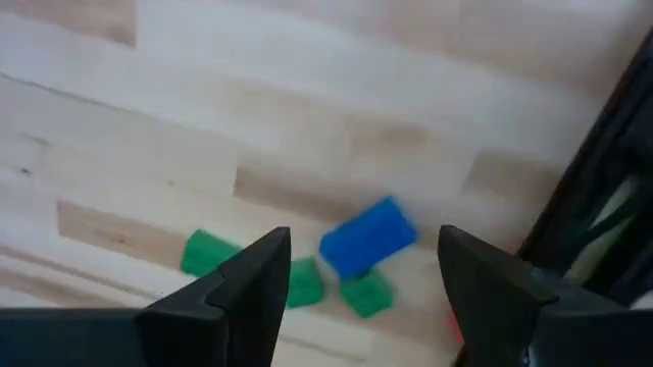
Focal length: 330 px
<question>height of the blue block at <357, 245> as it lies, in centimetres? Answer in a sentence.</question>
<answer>It stands 2 cm high.</answer>
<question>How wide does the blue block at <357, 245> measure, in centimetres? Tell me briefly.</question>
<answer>The blue block at <357, 245>: about 4 cm.</answer>
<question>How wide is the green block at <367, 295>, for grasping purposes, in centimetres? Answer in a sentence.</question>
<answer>I'd say 4 cm.</answer>
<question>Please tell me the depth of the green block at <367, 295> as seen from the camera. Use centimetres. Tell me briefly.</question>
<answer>Depth: 25 cm.</answer>
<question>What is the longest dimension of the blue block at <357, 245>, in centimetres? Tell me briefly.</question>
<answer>6 cm or so.</answer>
